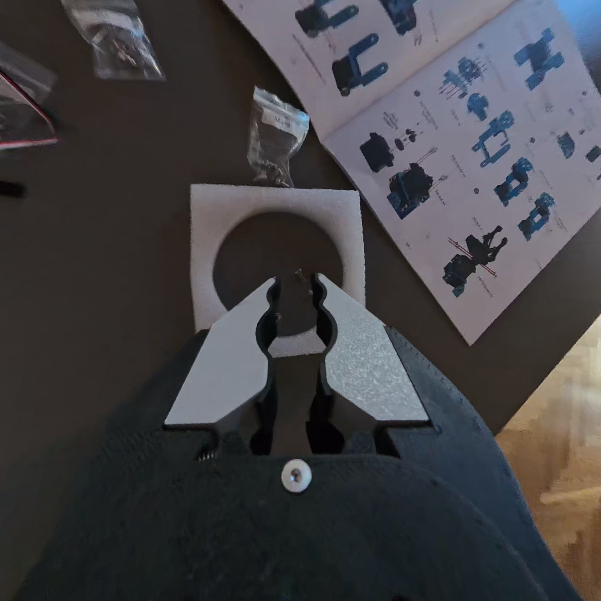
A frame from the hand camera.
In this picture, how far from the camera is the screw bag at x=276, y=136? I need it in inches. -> ~6.6in.
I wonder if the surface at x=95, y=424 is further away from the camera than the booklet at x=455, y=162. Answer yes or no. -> No.
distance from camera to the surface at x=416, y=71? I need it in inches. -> ~8.3in.
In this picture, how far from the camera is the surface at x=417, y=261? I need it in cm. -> ~20.9cm.
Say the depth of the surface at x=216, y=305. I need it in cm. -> ~16.4cm.
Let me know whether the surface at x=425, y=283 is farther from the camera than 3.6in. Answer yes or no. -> Yes.
